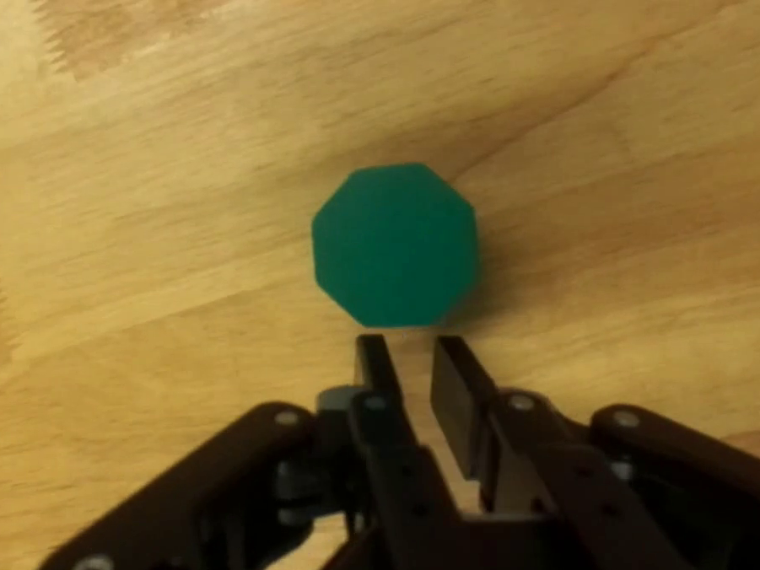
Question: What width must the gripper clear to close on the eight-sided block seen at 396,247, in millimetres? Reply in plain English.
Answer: The physical width of the eight-sided block seen at 396,247 comes out to 38 millimetres.

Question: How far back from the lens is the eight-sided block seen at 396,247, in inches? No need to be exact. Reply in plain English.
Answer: The camera is separated from the eight-sided block seen at 396,247 by 6 inches.

